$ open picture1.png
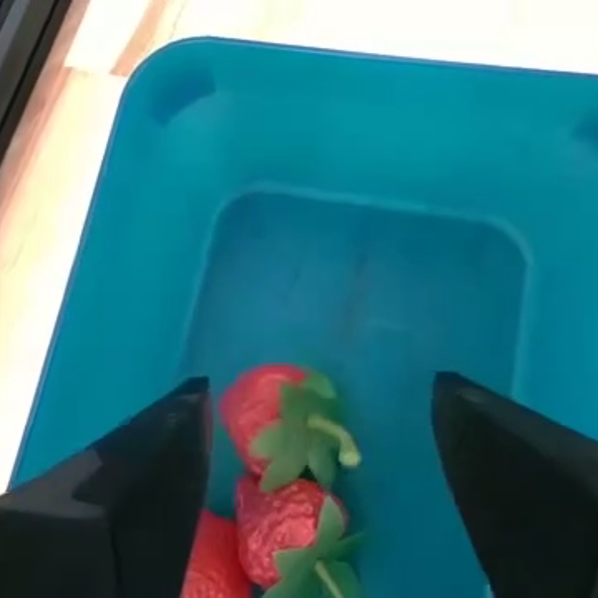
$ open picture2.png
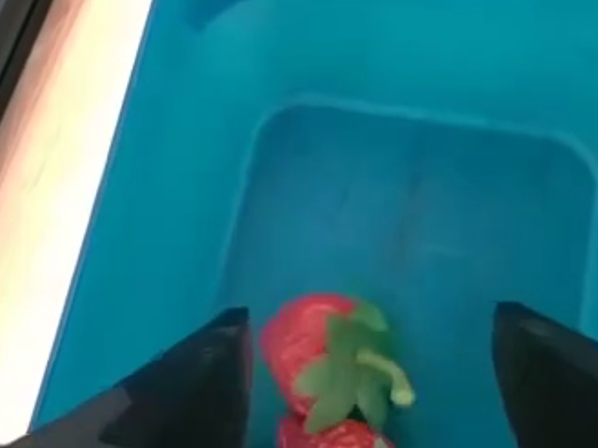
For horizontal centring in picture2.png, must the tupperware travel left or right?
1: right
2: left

2

